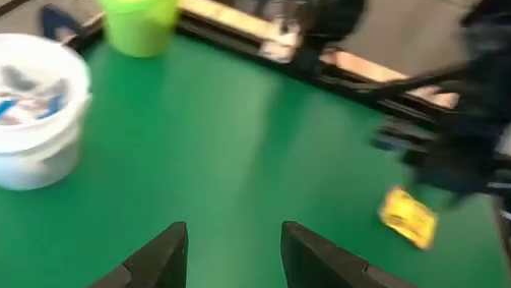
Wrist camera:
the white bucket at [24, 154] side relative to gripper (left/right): left
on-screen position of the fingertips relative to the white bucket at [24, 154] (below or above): below
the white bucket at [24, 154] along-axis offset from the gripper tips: 21 centimetres
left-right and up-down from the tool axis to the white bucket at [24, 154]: left: 19 centimetres; down: 3 centimetres
